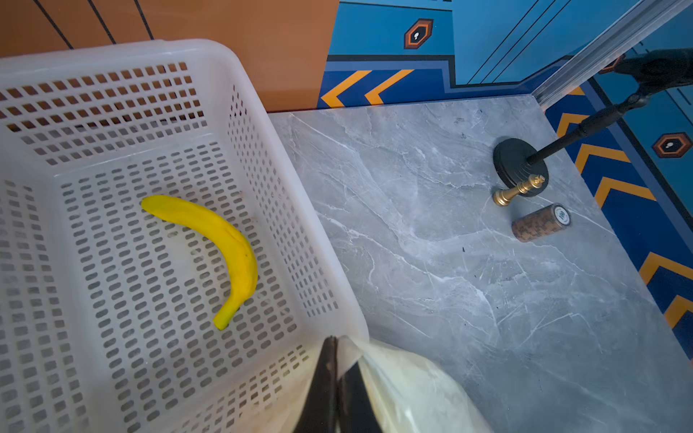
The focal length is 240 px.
Left or right of the gripper: the banana? -> That's left.
What's the forward offset of the white basket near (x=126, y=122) from the fingertips along the tool axis? No need to be exact. -> Still 23 cm.
Gripper needs to go left or right to reach the white basket? -> Easy: left.
